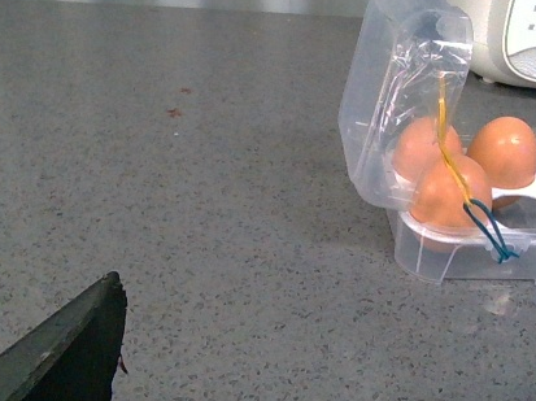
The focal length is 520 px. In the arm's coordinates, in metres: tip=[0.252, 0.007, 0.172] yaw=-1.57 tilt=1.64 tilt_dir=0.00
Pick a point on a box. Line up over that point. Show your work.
Box: at (486, 240)
Where the gripper would land: below the image
Gap right in the image ≈ 0.089 m
Gap up in the image ≈ 0.131 m
Image right, in the arm's axes = (cos(yaw), sin(yaw)) = (cos(-1.57), sin(-1.57)) = (0.001, -1.000)
Image up, in the arm's axes = (-sin(yaw), cos(yaw)) = (1.000, 0.001)
Move = gap right × image right + gap up × image up = 0.089 × (0.001, -1.000) + 0.131 × (1.000, 0.001) = (0.131, -0.089) m
Goal = tip + move = (0.252, 0.007) + (0.131, -0.089) = (0.383, -0.082) m
Length of the move = √(0.131² + (-0.089)²) = 0.158 m
Lined up before moving (within 0.02 m)? 0.158 ≥ 0.02, so no
